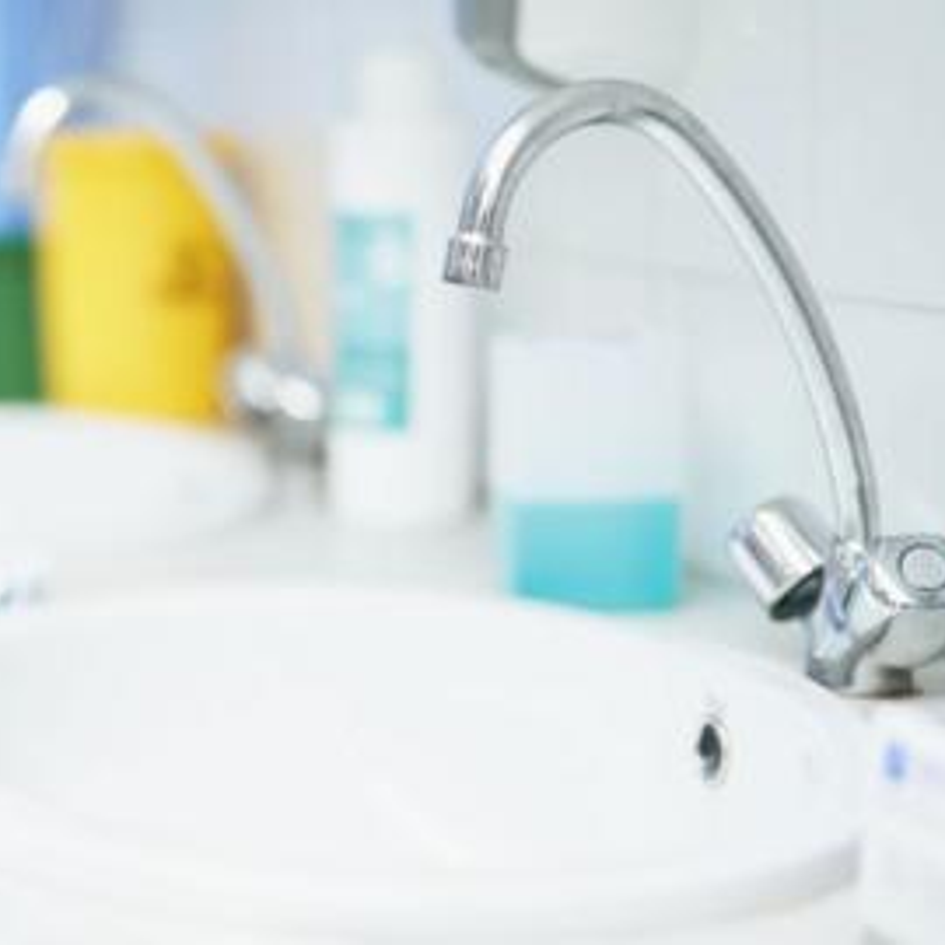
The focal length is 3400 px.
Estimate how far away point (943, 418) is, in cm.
144.7
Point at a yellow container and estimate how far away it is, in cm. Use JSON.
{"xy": [131, 281], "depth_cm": 200.1}
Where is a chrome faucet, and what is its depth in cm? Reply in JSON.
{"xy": [782, 537], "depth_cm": 143.1}
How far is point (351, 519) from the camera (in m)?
1.74
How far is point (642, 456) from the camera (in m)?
1.54
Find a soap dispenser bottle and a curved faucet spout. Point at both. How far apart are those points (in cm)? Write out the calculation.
Soap dispenser bottle: at (400, 306), depth ≈ 171.4 cm
Curved faucet spout: at (736, 215), depth ≈ 139.9 cm
Gap across the image ≈ 11.6 cm
Depth gap = 171.4 - 139.9 = 31.5 cm
Distance = √(gap across the image² + depth gap²) = √(11.6² + 31.5²) = 33.6 cm
